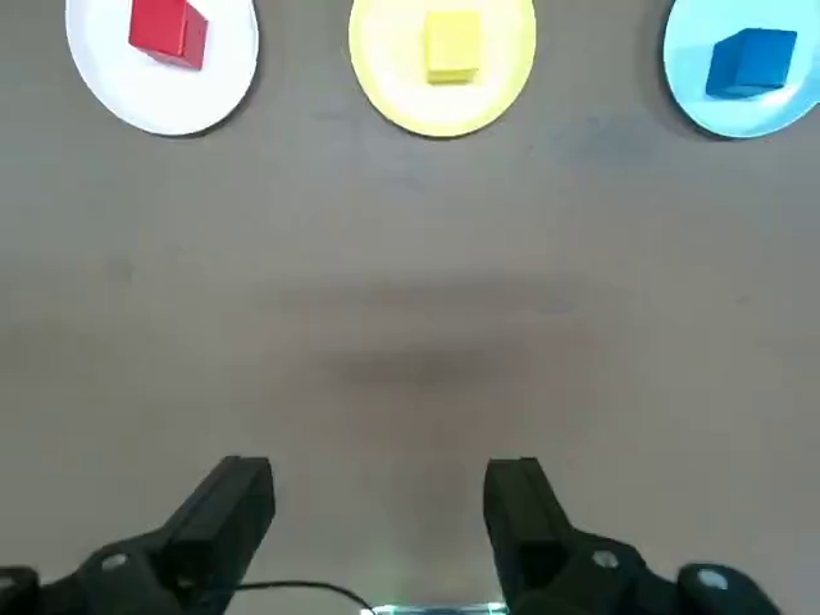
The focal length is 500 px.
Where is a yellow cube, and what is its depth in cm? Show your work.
Location: (451, 32)
Edges: (424, 47), (479, 47)
Size in pixels = 479 - 424 = 55 px
True size ≈ 5.0 cm
Depth = focal length × true size / size in pixels = 500 × 5.0 / 55 = 45.5 cm
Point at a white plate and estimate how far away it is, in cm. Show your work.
Location: (163, 99)
Edges: (77, 67), (255, 67)
Size in pixels = 255 - 77 = 178 px
True size ≈ 17.6 cm
Depth = focal length × true size / size in pixels = 500 × 17.6 / 178 = 49.4 cm
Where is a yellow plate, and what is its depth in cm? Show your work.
Location: (386, 26)
Edges: (354, 68), (531, 68)
Size in pixels = 531 - 354 = 177 px
True size ≈ 17.8 cm
Depth = focal length × true size / size in pixels = 500 × 17.8 / 177 = 50.3 cm
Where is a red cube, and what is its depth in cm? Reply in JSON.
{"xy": [169, 28], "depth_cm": 45.2}
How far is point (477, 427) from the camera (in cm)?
60.3
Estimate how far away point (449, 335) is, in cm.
57.5
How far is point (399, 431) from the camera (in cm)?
60.3
